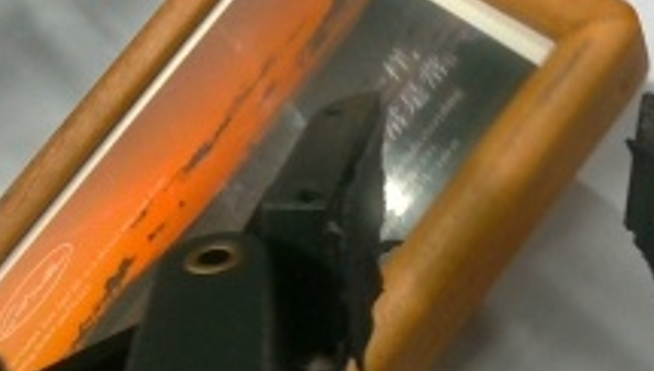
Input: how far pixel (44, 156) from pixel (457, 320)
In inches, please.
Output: 4.8 in.
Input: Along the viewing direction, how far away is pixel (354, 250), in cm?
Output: 7.7 cm.
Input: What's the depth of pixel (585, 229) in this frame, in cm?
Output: 16.2 cm.
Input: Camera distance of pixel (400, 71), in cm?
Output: 14.0 cm.
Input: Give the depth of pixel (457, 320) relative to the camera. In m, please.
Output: 0.134 m.
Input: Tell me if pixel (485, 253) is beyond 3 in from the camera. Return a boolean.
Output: True
